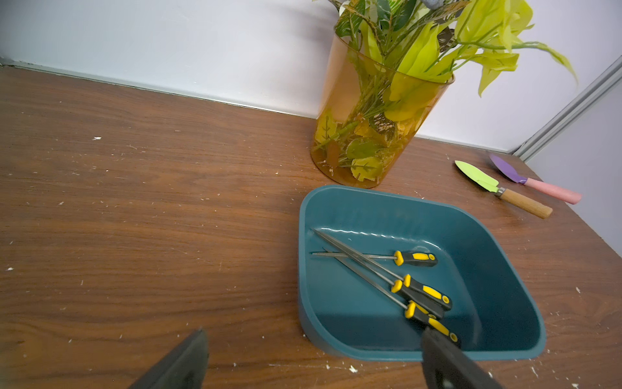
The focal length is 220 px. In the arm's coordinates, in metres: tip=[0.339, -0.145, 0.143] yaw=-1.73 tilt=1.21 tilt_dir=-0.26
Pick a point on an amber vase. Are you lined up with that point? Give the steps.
Amber vase: pixel (379, 103)
Where the gripper would land if it went straight down: (272, 377)
Gap right in the picture: about 0.089 m
Gap up in the picture: about 0.254 m
Picture right, in the arm's axes = (cos(yaw), sin(yaw)) = (cos(-1.73), sin(-1.73)) = (-0.159, -0.987)
Picture up, in the arm's axes = (-sin(yaw), cos(yaw)) = (0.987, -0.159)
Move = gap right * picture right + gap up * picture up = 0.089 * (-0.159, -0.987) + 0.254 * (0.987, -0.159) = (0.237, -0.128) m
Goal = tip + move = (0.339, -0.145) + (0.237, -0.128) = (0.576, -0.273) m
Distance to move = sqrt(0.237^2 + (-0.128)^2) = 0.269 m
Lined up (within 0.02 m)? 0.269 >= 0.02, so no
